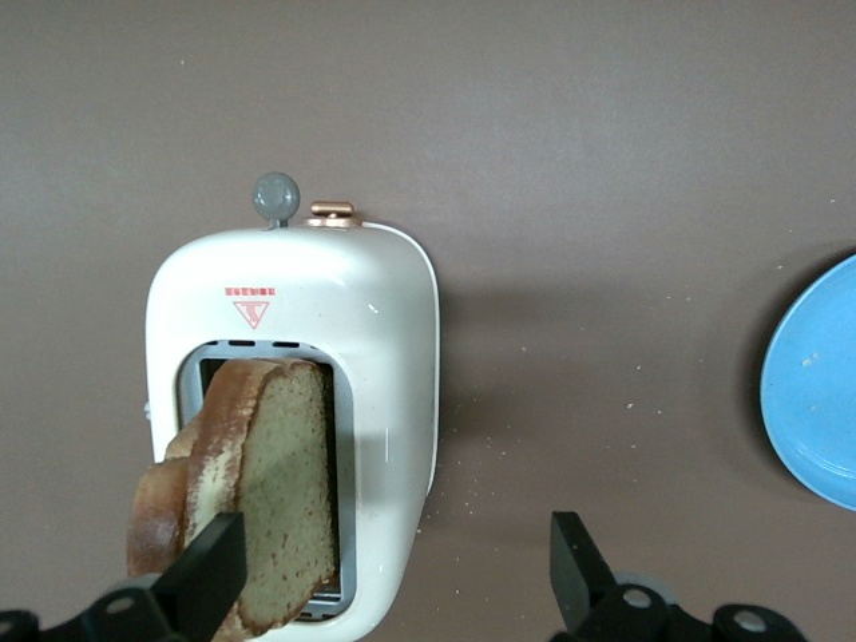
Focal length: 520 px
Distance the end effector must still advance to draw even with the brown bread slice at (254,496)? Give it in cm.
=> The fingertips would draw even with the brown bread slice at (254,496) after a forward move of 1.8 centimetres.
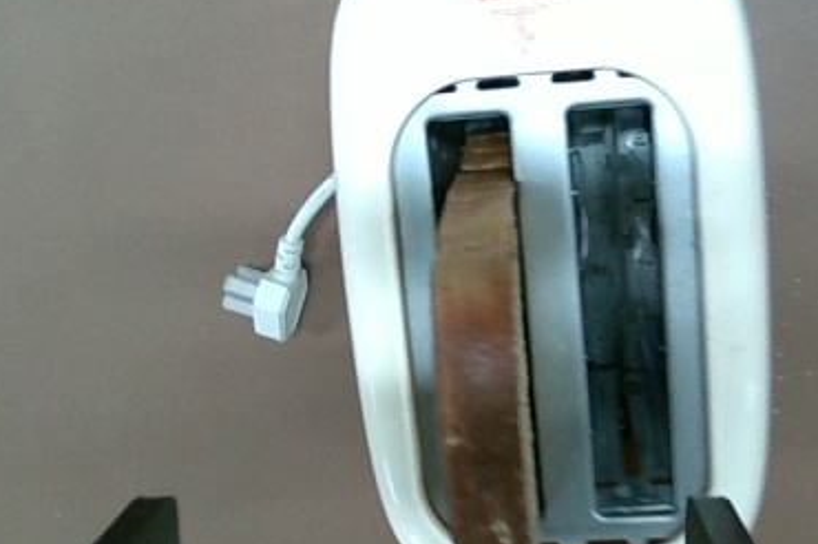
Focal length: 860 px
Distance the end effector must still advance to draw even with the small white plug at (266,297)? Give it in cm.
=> The fingertips would draw even with the small white plug at (266,297) after a forward move of 24.9 centimetres.
